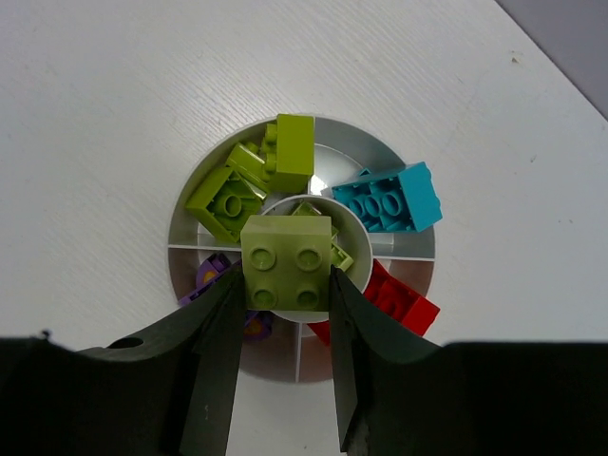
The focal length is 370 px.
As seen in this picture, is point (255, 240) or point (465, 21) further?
point (465, 21)

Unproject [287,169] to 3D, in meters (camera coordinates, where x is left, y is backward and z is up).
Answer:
(0.008, -0.185, 0.032)

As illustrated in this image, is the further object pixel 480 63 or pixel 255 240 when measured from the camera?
pixel 480 63

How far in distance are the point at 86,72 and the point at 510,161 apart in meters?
0.338

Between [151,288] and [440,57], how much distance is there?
0.291 metres

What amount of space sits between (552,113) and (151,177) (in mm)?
327

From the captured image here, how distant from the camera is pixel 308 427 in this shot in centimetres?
30.8

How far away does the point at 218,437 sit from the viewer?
9.6 cm

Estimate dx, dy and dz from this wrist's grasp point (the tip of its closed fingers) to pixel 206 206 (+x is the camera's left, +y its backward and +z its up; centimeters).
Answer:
(4.9, -6.2, 3.2)

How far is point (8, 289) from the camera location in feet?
0.919

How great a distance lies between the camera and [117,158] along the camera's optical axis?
0.916ft

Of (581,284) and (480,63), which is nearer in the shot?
(480,63)

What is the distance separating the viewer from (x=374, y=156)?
0.727 ft

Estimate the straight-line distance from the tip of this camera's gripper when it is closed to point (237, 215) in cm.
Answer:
8.1

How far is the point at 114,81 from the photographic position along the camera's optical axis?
0.901 feet

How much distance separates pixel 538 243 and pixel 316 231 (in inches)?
10.23

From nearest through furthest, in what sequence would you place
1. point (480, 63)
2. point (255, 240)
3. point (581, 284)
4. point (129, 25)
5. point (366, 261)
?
point (255, 240), point (366, 261), point (129, 25), point (480, 63), point (581, 284)

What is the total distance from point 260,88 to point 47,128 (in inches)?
6.34

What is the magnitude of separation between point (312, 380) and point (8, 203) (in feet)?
0.848

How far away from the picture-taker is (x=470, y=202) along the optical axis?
0.304 meters

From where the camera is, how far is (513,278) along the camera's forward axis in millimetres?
313

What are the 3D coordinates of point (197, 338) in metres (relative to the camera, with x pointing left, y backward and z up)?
(0.023, -0.081, -0.023)

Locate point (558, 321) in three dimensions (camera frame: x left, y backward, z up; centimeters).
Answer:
(-22.0, -32.0, -7.6)

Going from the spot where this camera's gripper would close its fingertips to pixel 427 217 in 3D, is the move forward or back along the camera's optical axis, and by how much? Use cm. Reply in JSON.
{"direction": "forward", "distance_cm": 3.9}

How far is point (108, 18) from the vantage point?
271 mm

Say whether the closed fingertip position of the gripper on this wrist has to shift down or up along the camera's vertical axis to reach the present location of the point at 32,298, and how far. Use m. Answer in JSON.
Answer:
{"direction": "down", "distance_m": 0.033}

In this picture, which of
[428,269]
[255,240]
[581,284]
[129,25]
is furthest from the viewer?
[581,284]
